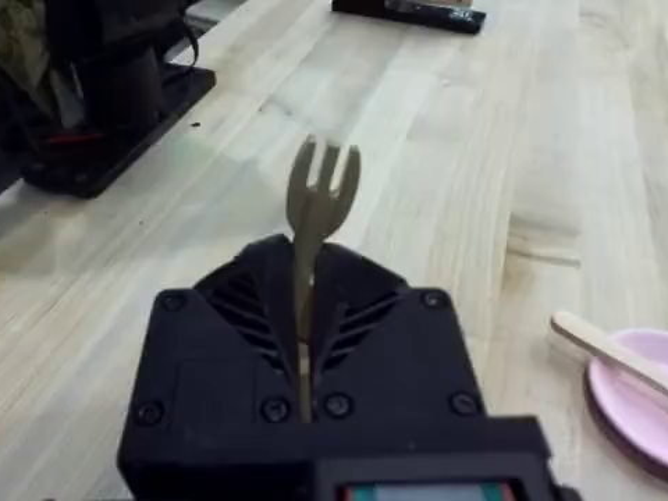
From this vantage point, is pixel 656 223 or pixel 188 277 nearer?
pixel 188 277

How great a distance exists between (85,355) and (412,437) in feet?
0.722

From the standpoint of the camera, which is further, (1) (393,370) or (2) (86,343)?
(2) (86,343)

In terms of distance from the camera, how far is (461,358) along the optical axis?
14.1 centimetres

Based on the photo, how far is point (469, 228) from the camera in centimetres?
35.4

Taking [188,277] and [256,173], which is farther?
[256,173]

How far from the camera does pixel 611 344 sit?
269 millimetres

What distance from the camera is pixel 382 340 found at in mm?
146

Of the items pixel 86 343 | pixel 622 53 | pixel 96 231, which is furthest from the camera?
pixel 622 53

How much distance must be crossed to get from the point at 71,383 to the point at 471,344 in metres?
0.213

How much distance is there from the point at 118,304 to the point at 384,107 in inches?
11.72

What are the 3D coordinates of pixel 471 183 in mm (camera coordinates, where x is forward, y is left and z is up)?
(391, -103, 51)

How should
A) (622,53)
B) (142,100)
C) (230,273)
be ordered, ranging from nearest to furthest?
(230,273), (142,100), (622,53)

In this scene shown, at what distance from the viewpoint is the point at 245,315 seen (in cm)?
15.4

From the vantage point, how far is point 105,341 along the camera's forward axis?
277mm

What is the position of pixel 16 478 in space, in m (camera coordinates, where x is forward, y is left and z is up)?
(0.221, 0.143, -0.103)

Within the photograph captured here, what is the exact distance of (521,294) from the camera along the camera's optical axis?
1.023 ft

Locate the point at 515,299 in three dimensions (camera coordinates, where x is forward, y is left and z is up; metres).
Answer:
(0.308, -0.106, -0.029)

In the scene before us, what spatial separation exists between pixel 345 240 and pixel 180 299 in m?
0.196

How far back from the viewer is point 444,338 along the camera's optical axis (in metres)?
0.147

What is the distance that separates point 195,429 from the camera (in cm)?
11.3

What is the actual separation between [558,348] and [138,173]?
0.316 metres

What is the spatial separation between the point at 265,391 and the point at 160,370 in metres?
0.028
